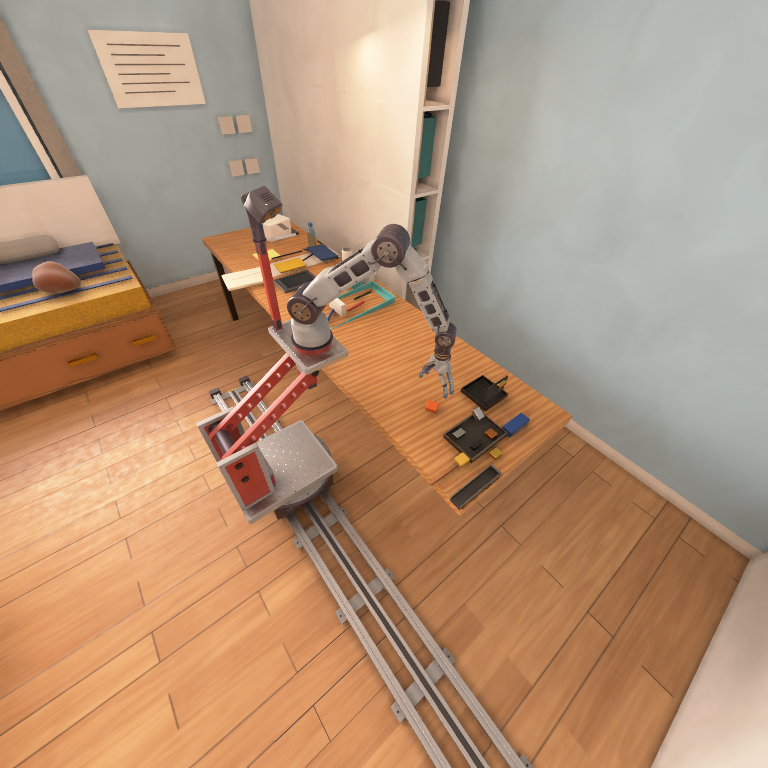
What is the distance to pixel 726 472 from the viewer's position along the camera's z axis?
180.8 cm

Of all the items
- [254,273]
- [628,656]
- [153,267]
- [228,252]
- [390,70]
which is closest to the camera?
[628,656]

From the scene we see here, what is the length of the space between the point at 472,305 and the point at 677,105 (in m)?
1.480

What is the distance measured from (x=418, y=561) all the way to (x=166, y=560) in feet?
4.196

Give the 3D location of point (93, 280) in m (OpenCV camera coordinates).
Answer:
(-2.020, -0.720, 2.440)

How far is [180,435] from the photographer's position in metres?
2.306

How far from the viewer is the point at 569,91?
1.657 m

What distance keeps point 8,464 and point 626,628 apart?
349.2cm

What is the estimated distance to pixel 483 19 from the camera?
1816 mm

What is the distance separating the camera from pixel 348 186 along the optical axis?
8.471ft

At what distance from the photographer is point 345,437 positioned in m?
2.348

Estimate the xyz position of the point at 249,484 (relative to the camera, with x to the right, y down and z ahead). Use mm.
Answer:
(-611, 457, 1594)

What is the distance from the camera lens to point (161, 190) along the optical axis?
2994 mm

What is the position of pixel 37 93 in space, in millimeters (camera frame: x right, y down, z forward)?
(-2222, -1863, 2250)

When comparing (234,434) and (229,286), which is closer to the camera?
(234,434)

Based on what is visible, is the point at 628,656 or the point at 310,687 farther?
the point at 628,656

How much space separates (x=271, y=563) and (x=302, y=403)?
1.083 metres

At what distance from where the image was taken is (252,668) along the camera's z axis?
1491 mm

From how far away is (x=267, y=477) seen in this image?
1643mm

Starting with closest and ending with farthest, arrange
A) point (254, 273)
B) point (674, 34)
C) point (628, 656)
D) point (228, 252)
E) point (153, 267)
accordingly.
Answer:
point (674, 34)
point (628, 656)
point (254, 273)
point (228, 252)
point (153, 267)

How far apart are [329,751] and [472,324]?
253.4 cm

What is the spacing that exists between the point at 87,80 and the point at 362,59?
1.959 metres
